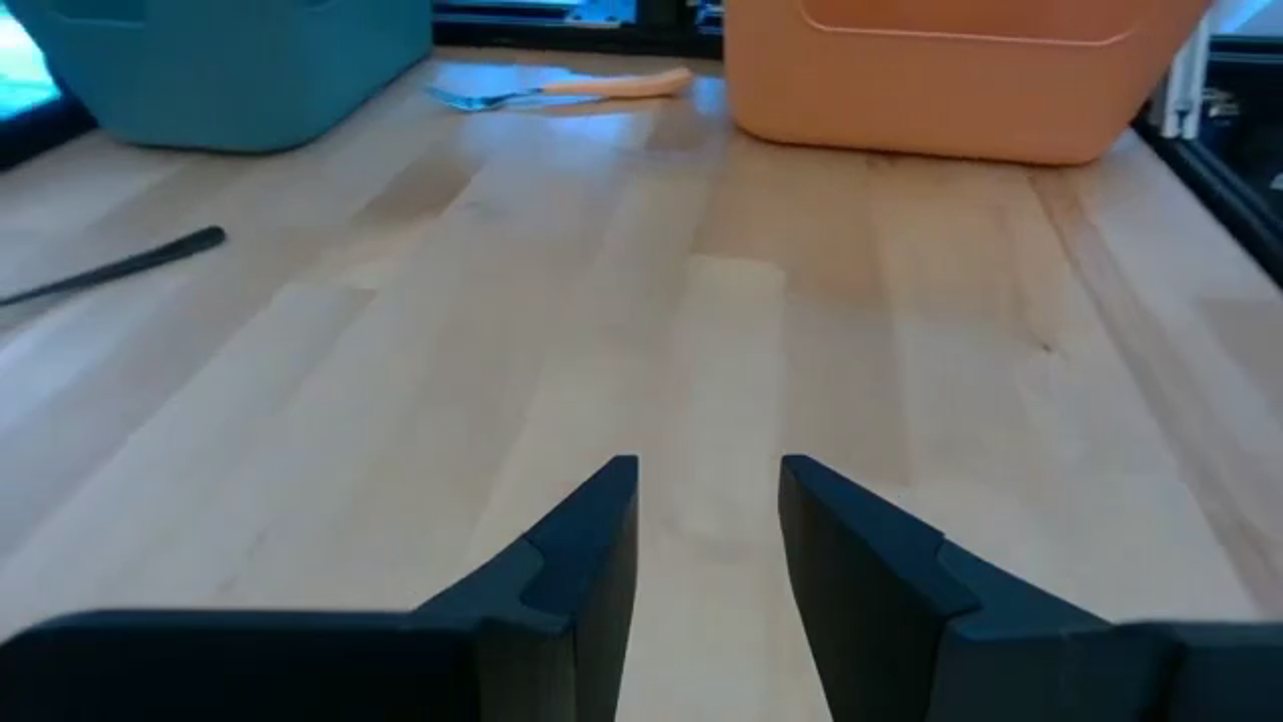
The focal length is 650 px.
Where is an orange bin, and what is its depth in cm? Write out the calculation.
Pixel: (973, 79)
Edge pixels: (728, 82), (1157, 82)
Apparent span = 1157 - 728 = 429 px
Actual span ≈ 23.8 cm
Depth = focal length · actual span / apparent span = 650 · 23.8 / 429 = 36.1 cm
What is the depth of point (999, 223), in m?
0.350
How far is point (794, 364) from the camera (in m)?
0.266
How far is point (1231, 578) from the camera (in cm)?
19.5
